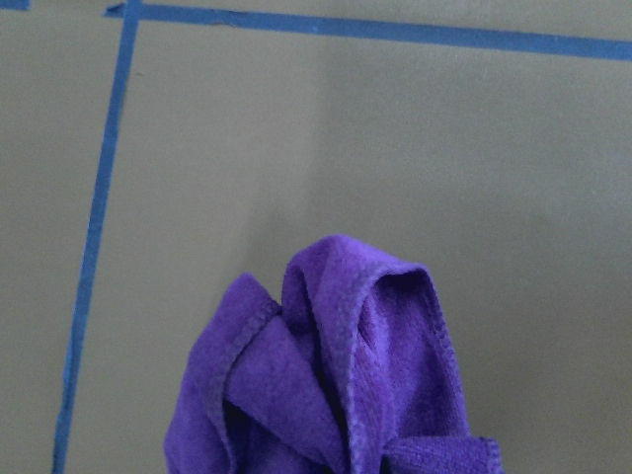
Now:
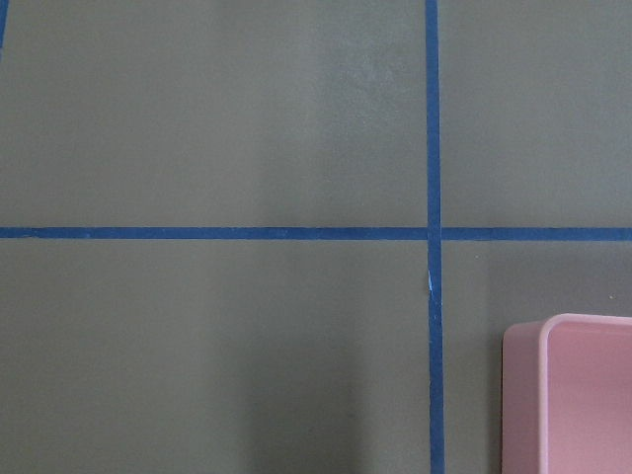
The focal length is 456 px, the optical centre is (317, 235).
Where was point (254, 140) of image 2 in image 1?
out of view
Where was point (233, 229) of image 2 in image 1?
[551, 39]
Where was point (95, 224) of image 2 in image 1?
[326, 13]
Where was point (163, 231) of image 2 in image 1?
[435, 32]
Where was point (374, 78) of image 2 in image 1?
out of view
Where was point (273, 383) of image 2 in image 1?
[593, 278]
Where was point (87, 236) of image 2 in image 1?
[313, 30]
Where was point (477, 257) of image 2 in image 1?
out of view
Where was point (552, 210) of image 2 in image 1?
out of view
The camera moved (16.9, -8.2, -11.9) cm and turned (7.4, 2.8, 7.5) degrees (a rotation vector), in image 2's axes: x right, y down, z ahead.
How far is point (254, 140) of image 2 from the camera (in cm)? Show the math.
In image 1: out of view, so can't triangulate
Depth by eye ≈ 38.7 cm
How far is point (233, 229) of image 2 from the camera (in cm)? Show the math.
In image 1: (551, 39)
Lens distortion: small
With the camera's turn undone = (551, 39) rotated by (-7.4, -2.8, -7.5) degrees = (491, 84)
Disparity in x = 491 - 233 = 258 px
Pixels from centre = 491 - 317 = 174 px
Depth = (focal length · move right - pixels from centre · move ahead) / disparity = (456 · 16.9 - 174 · (-11.9)) / 258 = (7706.4 - (-2070.6)) / 258 = 9777 / 258 = 37.9 cm
